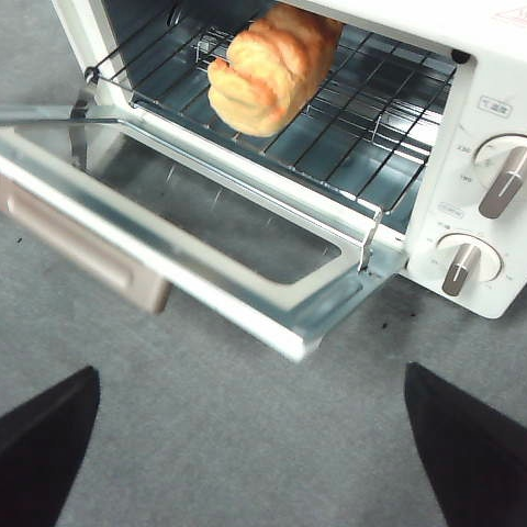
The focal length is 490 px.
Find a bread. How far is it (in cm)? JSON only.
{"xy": [270, 66], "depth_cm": 31.1}
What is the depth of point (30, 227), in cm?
29.9
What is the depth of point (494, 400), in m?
0.32
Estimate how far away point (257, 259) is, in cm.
39.3
